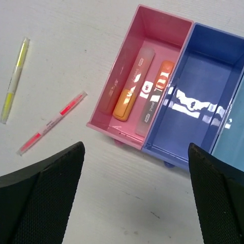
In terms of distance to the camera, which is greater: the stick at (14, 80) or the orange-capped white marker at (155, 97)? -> the stick
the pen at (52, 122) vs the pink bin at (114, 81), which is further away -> the pen
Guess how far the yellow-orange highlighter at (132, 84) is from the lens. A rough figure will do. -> 0.30 metres
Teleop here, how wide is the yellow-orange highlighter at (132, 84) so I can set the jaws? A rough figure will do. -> 0.02 metres
